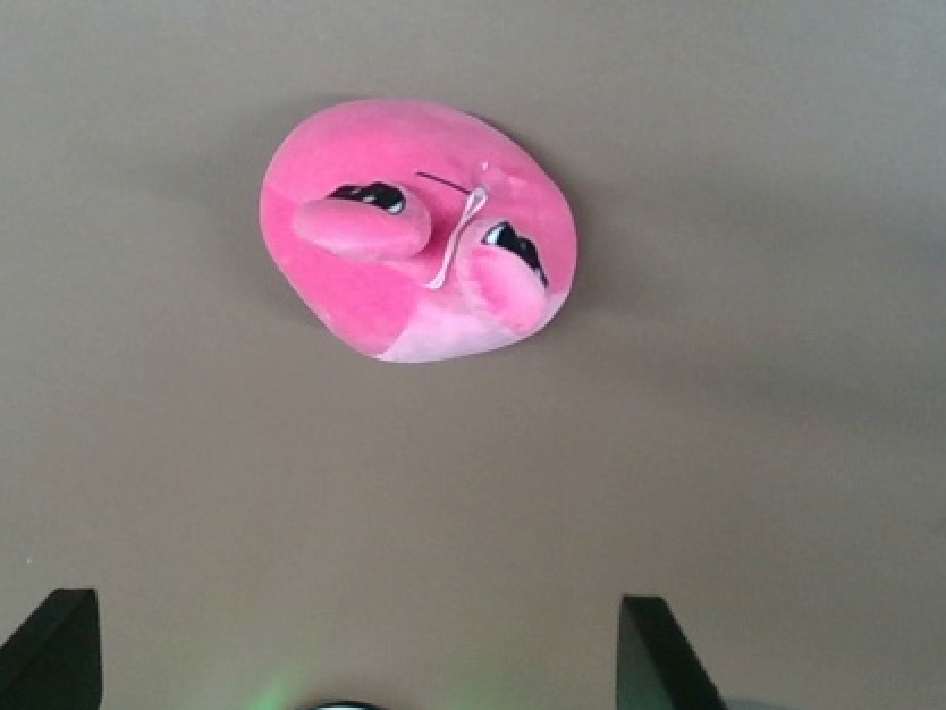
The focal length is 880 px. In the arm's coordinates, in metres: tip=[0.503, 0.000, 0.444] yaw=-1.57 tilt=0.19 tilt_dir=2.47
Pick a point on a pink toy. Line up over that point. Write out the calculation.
Pink toy: at (416, 227)
Where the gripper would land: (464, 301)
Error right in the image ≈ -0.019 m
Error up in the image ≈ 0.044 m
Image right, in the arm's axes = (cos(yaw), sin(yaw)) = (cos(-1.57), sin(-1.57)) = (0.001, -1.000)
Image up, in the arm's axes = (-sin(yaw), cos(yaw)) = (1.000, 0.001)
Move = error right * image right + error up * image up = -0.019 * (0.001, -1.000) + 0.044 * (1.000, 0.001) = (0.044, 0.019) m
Goal = tip + move = (0.503, 0.000) + (0.044, 0.019) = (0.547, 0.019) m
Length of the move = sqrt(0.044^2 + 0.019^2) = 0.048 m
Lined up before the move (within 0.02 m)? 0.048 >= 0.02, so no
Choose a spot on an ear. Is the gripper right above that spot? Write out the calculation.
Ear: at (366, 223)
Where the gripper would land: (464, 301)
Error right in the image ≈ -0.041 m
Error up in the image ≈ 0.047 m
Image right, in the arm's axes = (cos(yaw), sin(yaw)) = (cos(-1.57), sin(-1.57)) = (0.001, -1.000)
Image up, in the arm's axes = (-sin(yaw), cos(yaw)) = (1.000, 0.001)
Move = error right * image right + error up * image up = -0.041 * (0.001, -1.000) + 0.047 * (1.000, 0.001) = (0.047, 0.041) m
Goal = tip + move = (0.503, 0.000) + (0.047, 0.041) = (0.550, 0.041) m
Length of the move = sqrt(0.047^2 + 0.041^2) = 0.062 m
Lined up (within 0.02 m)? 0.062 >= 0.02, so no
